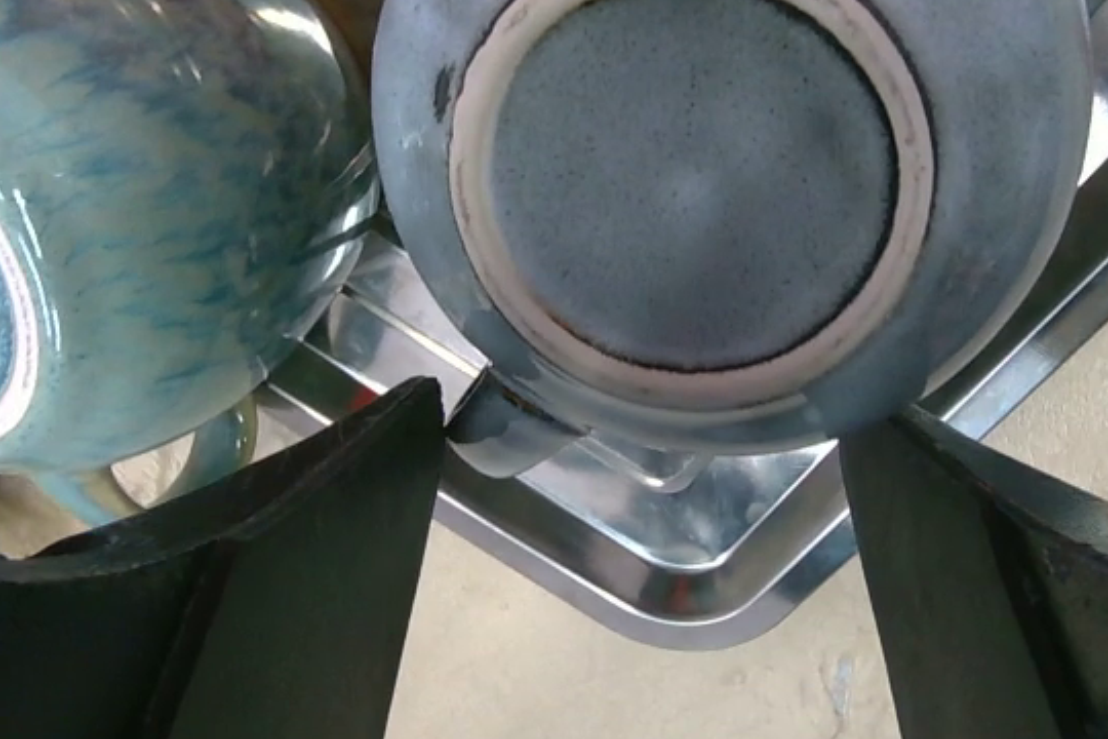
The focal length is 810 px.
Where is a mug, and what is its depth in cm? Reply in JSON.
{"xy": [731, 64], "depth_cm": 8.1}
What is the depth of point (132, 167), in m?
0.116
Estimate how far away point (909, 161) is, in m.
0.081
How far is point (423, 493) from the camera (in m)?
0.133
